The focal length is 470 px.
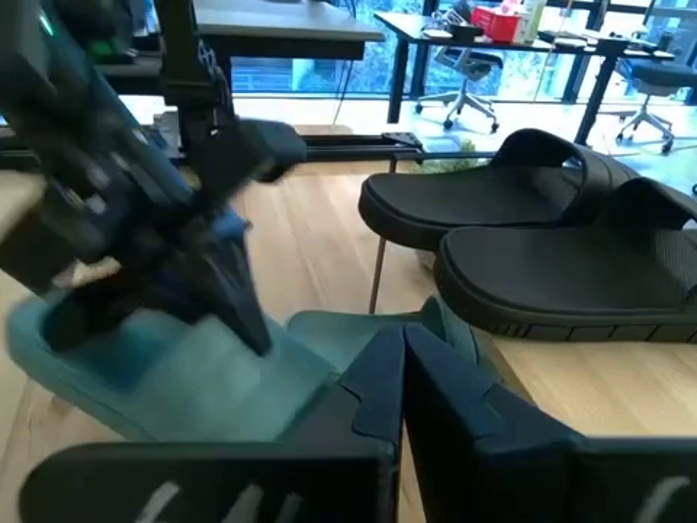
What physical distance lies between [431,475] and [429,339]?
2.8 centimetres

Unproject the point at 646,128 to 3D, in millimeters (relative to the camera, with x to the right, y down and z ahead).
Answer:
(2521, -1122, 3883)

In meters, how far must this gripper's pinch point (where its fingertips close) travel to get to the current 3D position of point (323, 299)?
0.398

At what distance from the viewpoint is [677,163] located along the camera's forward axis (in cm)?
335.1

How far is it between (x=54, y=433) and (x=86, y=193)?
22.4cm

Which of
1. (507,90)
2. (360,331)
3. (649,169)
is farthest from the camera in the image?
(507,90)

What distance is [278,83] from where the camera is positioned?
371.4 centimetres

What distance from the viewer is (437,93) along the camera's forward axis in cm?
369.1

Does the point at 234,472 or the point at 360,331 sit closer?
the point at 234,472

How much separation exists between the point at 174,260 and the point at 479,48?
8.518 feet

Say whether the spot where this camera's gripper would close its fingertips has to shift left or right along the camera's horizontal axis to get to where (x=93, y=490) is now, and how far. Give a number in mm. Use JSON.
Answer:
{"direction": "left", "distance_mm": 33}

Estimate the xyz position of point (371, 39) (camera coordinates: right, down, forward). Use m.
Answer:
(0.051, -0.500, 1.059)

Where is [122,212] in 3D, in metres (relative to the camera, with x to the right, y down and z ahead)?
(-0.110, -0.024, 0.232)

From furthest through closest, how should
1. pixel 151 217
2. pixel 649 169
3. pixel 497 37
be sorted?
pixel 649 169 → pixel 497 37 → pixel 151 217

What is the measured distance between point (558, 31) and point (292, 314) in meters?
3.025

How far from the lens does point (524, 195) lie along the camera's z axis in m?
0.361

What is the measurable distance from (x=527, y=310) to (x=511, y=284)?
0.065 ft

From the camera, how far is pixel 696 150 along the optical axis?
11.801 ft

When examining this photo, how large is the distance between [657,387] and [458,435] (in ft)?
0.759

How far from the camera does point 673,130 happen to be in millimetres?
3765

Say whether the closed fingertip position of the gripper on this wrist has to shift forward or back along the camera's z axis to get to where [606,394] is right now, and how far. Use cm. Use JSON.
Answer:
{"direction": "forward", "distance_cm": 12.2}

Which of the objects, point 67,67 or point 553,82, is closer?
point 67,67

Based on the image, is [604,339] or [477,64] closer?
[604,339]

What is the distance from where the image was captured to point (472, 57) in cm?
354.8

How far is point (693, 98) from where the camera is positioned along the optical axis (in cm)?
416.9

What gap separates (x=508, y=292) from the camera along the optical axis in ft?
0.829

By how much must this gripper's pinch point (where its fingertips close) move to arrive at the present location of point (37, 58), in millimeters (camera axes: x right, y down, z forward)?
(-134, -98, 76)
